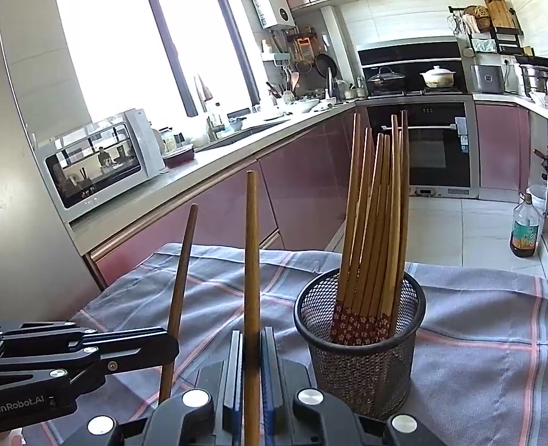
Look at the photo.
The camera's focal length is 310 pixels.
Input: Can you tell me whether the spot at (375, 302) or the spot at (453, 73) is closer to the camera? Answer in a sentence.
Output: Of the spot at (375, 302) and the spot at (453, 73), the shallower in depth is the spot at (375, 302).
Input: For this image, determine the depth of the spot at (383, 308). Answer in a sentence.
Output: The estimated depth of the spot at (383, 308) from the camera is 19.7 centimeters.
Input: For the spot at (105, 92) and the spot at (357, 441), whose distance to the camera is larger? Answer in a sentence.
Output: Given the spot at (105, 92) and the spot at (357, 441), the farther one from the lens is the spot at (105, 92).
Input: Work out how far the spot at (440, 197) is from the camera's viewpoint. Answer in a sentence.
Output: The spot at (440, 197) sits 216.0 centimeters from the camera.
Input: Find the depth of the spot at (189, 181). Answer in a sentence.
Output: The z-distance from the camera to the spot at (189, 181) is 87.1 centimeters.
